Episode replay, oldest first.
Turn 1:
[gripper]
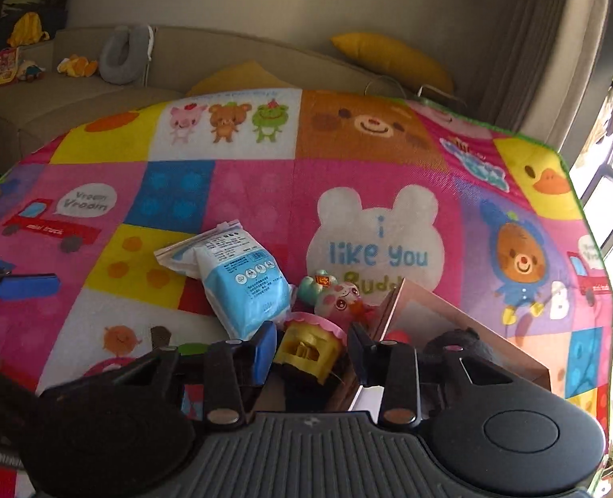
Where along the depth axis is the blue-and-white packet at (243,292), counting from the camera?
218 mm.
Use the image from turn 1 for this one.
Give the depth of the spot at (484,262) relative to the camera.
294 mm.
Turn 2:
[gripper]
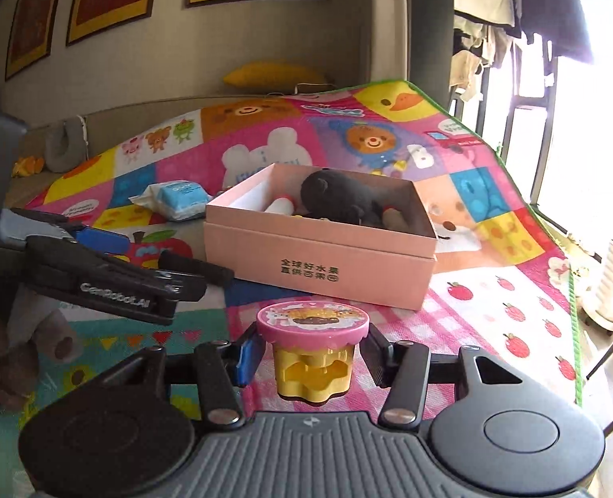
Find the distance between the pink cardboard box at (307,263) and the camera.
242 mm.
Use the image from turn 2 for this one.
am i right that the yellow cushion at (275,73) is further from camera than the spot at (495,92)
No.
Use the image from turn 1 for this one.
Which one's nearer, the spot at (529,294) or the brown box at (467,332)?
The brown box at (467,332).
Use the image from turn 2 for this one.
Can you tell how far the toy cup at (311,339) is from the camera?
103 mm.
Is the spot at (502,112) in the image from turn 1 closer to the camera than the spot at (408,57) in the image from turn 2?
Yes.
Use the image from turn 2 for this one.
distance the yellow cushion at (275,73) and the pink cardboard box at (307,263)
985 mm.
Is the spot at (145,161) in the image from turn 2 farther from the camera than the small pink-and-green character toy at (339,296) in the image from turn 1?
Yes.
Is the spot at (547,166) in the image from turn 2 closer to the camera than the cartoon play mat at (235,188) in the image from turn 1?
No.
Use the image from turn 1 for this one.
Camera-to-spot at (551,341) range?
275 mm.
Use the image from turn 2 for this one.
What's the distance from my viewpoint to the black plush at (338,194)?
335 mm.
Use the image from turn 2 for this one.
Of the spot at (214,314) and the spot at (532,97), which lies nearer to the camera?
The spot at (214,314).
